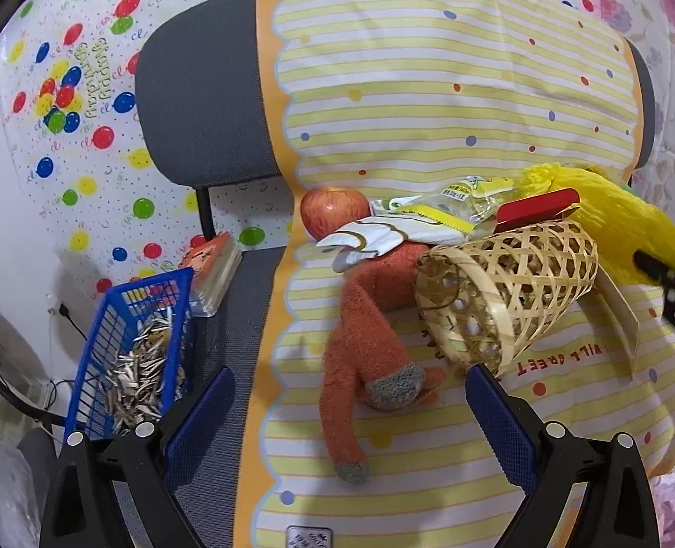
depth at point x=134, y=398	16.1 cm
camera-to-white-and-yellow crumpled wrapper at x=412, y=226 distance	20.1 cm
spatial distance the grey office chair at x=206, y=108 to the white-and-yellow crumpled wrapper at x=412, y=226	27.2 cm
